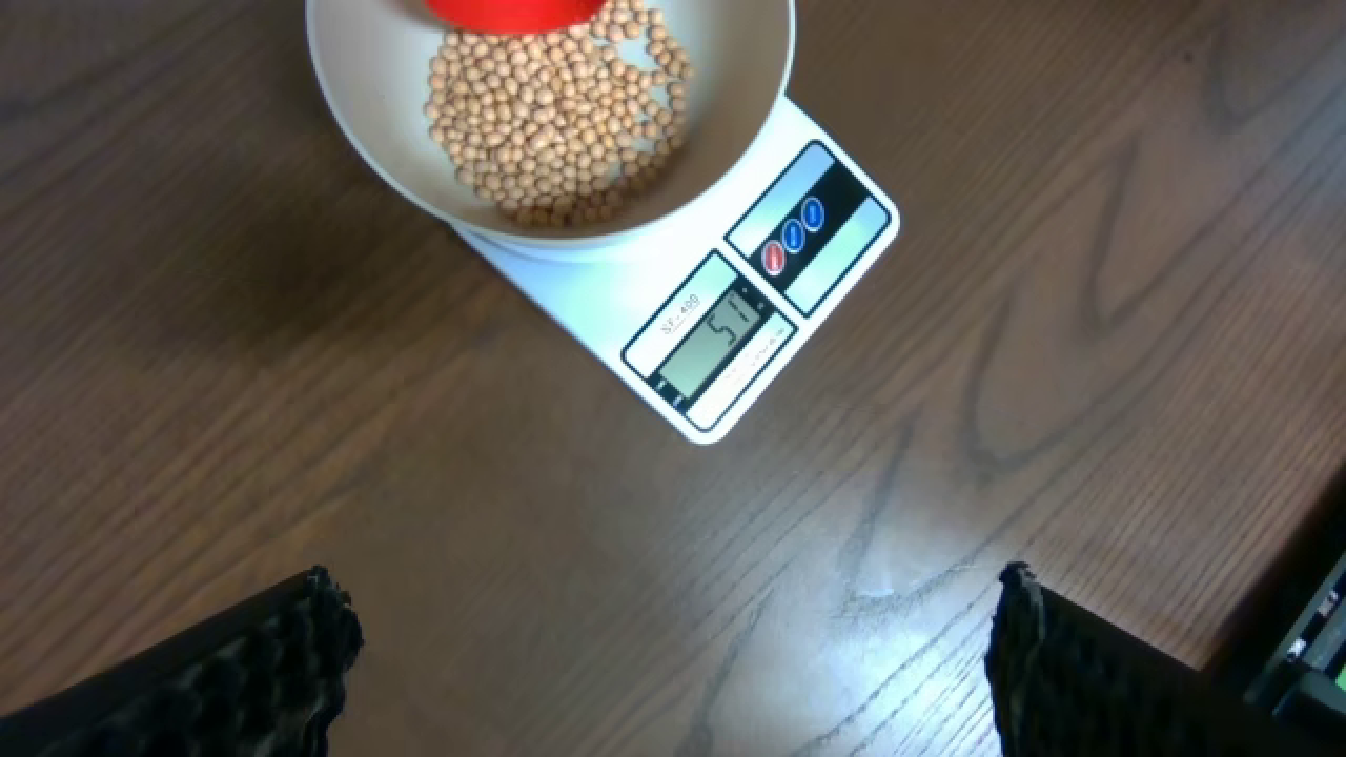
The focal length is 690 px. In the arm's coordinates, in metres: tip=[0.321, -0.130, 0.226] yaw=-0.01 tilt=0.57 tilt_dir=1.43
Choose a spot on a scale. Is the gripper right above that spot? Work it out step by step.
Scale: pixel (699, 312)
Spot straight below the gripper: (635, 503)
Gap right in the picture ≈ 0.028 m
Gap up in the picture ≈ 0.088 m
Picture right, in the arm's axes = (cos(yaw), sin(yaw)) = (cos(-0.01), sin(-0.01)) = (1.000, -0.010)
Picture up, in the arm's axes = (-sin(yaw), cos(yaw)) = (0.010, 1.000)
Move = gap right × picture right + gap up × picture up = 0.028 × (1.000, -0.010) + 0.088 × (0.010, 1.000) = (0.029, 0.088) m
Goal = tip + move = (0.321, -0.130) + (0.029, 0.088) = (0.350, -0.042) m
Length of the move = √(0.029² + 0.088²) = 0.093 m
Lined up (within 0.02 m)? 0.093 ≥ 0.02, so no
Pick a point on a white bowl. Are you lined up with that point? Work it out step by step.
White bowl: pixel (375, 38)
Spot straight below the gripper: (635, 503)
Gap right in the picture ≈ -0.101 m
Gap up in the picture ≈ 0.177 m
Picture right, in the arm's axes = (cos(yaw), sin(yaw)) = (cos(-0.01), sin(-0.01)) = (1.000, -0.010)
Picture up, in the arm's axes = (-sin(yaw), cos(yaw)) = (0.010, 1.000)
Move = gap right × picture right + gap up × picture up = -0.101 × (1.000, -0.010) + 0.177 × (0.010, 1.000) = (-0.099, 0.178) m
Goal = tip + move = (0.321, -0.130) + (-0.099, 0.178) = (0.222, 0.048) m
Length of the move = √((-0.099)² + 0.178²) = 0.204 m
Lined up (within 0.02 m)? 0.204 ≥ 0.02, so no
